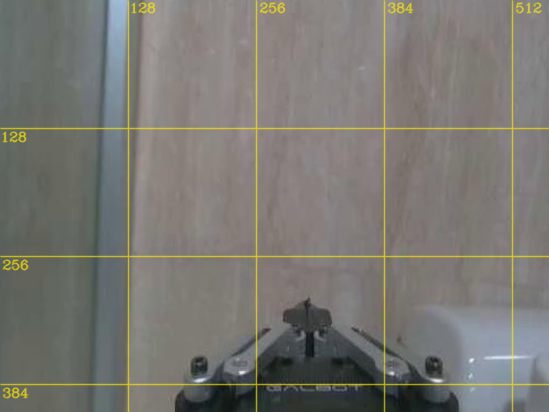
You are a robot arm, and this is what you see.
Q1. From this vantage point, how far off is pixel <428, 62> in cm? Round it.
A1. 49 centimetres.

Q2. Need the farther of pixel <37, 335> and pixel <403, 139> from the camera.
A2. Pixel <403, 139>.

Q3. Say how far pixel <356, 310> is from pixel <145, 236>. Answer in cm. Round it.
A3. 30 centimetres.

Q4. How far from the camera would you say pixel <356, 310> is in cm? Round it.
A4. 50 centimetres.

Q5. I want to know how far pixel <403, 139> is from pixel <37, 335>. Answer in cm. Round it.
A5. 51 centimetres.

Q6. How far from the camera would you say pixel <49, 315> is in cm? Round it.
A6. 42 centimetres.

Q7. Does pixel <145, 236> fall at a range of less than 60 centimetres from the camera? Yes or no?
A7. Yes.

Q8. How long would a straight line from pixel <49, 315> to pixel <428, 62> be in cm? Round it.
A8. 55 centimetres.

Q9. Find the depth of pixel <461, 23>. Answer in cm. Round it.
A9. 50 centimetres.

